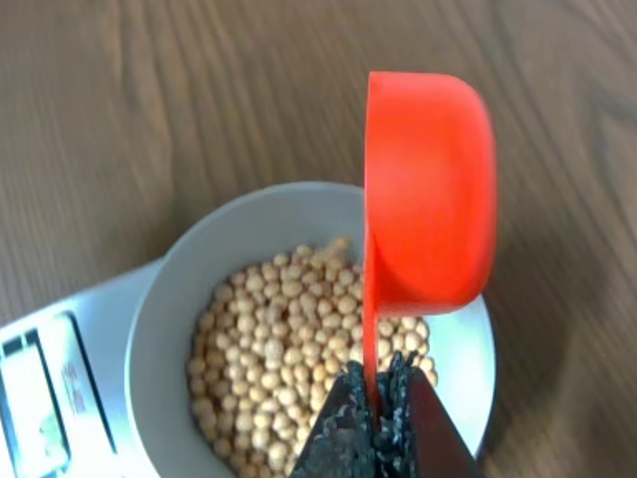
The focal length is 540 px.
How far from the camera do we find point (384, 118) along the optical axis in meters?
0.10

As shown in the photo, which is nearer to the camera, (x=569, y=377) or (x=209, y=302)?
(x=209, y=302)

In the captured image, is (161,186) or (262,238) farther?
(161,186)

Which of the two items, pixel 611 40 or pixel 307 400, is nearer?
pixel 307 400

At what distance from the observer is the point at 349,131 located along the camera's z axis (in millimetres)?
300

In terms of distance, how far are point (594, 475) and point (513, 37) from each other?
24.8cm

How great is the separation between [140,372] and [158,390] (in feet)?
0.04

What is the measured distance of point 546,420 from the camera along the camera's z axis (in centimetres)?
24.5

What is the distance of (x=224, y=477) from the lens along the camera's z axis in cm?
19.1

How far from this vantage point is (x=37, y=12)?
33.4cm

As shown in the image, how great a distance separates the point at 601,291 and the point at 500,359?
0.07 m

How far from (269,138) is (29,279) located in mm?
139

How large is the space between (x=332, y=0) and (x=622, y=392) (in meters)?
0.28

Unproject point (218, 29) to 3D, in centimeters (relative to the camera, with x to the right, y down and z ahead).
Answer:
(-6.0, -12.7, 32.7)

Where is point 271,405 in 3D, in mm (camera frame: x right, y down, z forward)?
(-17, 61, 202)

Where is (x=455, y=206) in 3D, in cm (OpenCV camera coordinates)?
(2.5, -0.6, 9.7)

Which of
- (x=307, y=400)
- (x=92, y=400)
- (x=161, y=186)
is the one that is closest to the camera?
(x=307, y=400)

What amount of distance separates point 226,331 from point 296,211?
2.12 inches

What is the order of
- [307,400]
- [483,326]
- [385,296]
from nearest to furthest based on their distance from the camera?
[385,296] < [483,326] < [307,400]

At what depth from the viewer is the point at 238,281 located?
8.57 inches

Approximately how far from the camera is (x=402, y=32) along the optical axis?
0.32m

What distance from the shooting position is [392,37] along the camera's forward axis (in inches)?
12.72

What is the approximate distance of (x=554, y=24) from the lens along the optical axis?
32.5 cm
